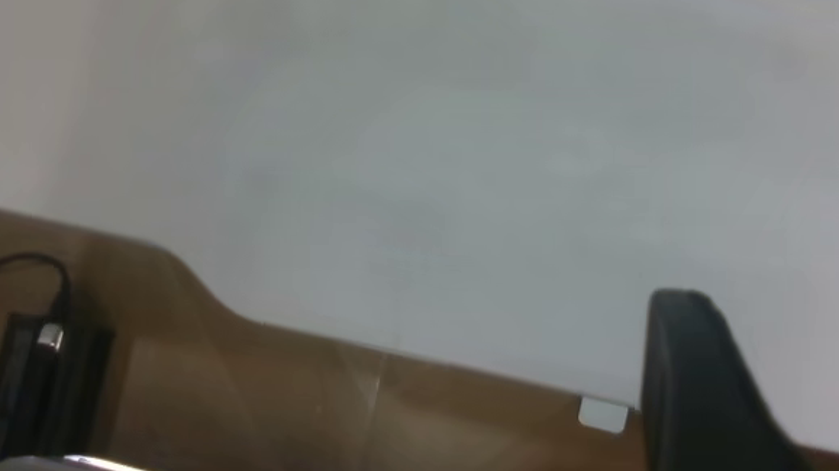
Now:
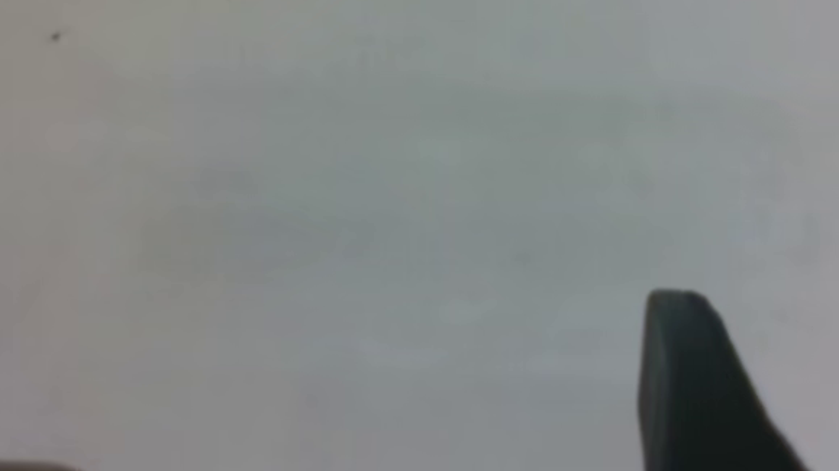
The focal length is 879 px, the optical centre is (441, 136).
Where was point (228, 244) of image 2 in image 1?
[336, 54]
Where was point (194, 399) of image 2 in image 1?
[290, 205]
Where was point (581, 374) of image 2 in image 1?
[684, 248]
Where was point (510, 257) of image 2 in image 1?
[629, 115]
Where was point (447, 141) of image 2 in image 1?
out of view
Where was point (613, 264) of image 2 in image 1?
[740, 140]
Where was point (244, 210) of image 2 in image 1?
[356, 21]
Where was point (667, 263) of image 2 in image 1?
[800, 147]
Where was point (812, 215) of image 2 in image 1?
out of view
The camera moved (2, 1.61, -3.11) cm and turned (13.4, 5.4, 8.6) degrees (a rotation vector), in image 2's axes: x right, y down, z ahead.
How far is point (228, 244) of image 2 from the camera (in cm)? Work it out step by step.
Match in image 1: (336, 54)
Lens distortion: small
Corrected for the turn = (336, 54) rotated by (-13.4, -5.4, -8.6) degrees = (254, 284)
Parallax in y = 284 − 244 = 40 px
Pixels from centre = 284 − 136 = 148 px
Depth = (focal length × move down − pixels from centre × move ahead) ÷ parallax = (879 × 1.61 − 148 × (-3.11)) ÷ 40 = (1415.19 − (-460.28)) ÷ 40 = 1875.47 ÷ 40 = 46.9 cm
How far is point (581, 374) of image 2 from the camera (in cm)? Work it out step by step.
Match in image 1: (684, 248)
Lens distortion: small
Corrected for the turn = (684, 248) rotated by (-13.4, -5.4, -8.6) degrees = (637, 428)
Parallax in x = 637 − 581 = 56 px
Pixels from centre = 637 − 441 = 196 px
Depth = (focal length × move right − pixels from centre × move ahead) ÷ parallax = (879 × 2 − 196 × (-3.11)) ÷ 56 = (1758 − (-609.56)) ÷ 56 = 2367.56 ÷ 56 = 42.3 cm
